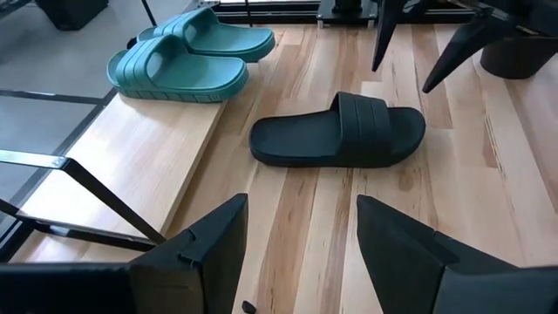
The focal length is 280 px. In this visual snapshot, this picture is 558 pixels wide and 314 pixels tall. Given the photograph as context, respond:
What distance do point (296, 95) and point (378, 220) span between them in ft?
1.416

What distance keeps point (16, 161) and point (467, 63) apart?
0.625 metres

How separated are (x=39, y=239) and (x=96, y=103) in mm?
2101

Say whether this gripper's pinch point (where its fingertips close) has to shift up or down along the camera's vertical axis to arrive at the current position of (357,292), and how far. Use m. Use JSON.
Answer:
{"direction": "down", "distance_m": 0.118}

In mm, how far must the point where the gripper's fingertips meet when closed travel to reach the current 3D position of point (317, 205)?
252

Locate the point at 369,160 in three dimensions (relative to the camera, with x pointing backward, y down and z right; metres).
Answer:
(-0.367, 0.002, 0.115)

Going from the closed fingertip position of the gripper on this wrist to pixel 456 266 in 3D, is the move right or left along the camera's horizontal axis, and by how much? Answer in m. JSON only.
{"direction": "right", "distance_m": 0.026}

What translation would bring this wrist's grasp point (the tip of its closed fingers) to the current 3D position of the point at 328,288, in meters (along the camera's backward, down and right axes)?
(-0.186, 0.116, 0.040)

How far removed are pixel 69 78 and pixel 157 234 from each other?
2.792m

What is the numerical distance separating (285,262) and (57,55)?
3361 millimetres

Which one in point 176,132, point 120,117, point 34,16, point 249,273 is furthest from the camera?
point 34,16

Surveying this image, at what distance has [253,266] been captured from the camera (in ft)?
1.046

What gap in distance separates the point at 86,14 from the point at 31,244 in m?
3.560

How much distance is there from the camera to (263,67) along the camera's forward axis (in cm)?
55.9

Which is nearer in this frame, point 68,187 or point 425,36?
point 68,187

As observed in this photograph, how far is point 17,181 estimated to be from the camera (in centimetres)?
170.4

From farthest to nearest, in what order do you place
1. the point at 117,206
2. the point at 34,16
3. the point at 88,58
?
the point at 34,16, the point at 88,58, the point at 117,206

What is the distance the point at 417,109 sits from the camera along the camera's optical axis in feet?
1.438

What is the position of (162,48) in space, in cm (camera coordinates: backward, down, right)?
(-44.6, -17.7, -18.8)

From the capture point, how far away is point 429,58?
51.7cm

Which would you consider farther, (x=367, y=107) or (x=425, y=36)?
(x=425, y=36)

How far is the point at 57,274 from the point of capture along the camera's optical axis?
0.112 ft

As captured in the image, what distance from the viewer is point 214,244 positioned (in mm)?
67

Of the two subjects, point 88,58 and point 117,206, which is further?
point 88,58

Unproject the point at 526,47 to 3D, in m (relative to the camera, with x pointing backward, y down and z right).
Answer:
(-0.405, -0.162, 0.355)

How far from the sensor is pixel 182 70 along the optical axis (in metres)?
0.450

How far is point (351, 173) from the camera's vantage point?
1.247 ft
